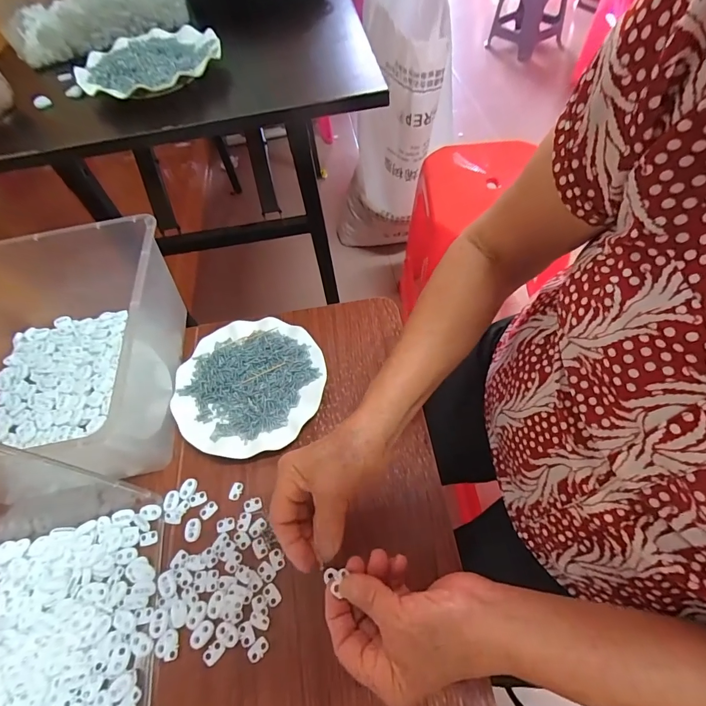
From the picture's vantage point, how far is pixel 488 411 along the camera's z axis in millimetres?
405

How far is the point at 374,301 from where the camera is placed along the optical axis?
557 millimetres

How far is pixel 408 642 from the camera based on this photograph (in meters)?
0.228

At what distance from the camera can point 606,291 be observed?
22.1 cm

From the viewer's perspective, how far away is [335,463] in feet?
0.932

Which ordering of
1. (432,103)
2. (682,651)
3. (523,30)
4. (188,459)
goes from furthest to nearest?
(523,30)
(432,103)
(188,459)
(682,651)

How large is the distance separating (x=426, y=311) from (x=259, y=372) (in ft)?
0.799

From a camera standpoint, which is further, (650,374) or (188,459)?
(188,459)

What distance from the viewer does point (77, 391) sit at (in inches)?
19.84

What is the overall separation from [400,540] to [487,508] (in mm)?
132

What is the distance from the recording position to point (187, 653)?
0.346 m

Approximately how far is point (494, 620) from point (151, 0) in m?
0.880

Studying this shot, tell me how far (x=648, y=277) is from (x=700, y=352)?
0.154ft

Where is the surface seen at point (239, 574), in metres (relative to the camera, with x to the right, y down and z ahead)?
(-0.111, 0.216, 0.377)

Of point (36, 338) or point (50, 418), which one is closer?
point (50, 418)

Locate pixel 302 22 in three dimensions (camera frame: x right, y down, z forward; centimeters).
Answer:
(-9.6, -62.8, 73.5)

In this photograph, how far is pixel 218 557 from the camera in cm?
38.8

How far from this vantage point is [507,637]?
221mm

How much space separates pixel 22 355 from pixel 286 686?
1.795 ft

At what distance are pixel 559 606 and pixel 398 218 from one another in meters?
1.083

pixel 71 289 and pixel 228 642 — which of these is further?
pixel 71 289

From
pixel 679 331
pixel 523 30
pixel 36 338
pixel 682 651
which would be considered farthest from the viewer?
pixel 523 30

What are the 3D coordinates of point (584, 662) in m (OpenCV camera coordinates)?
(0.128, 0.171, 0.213)
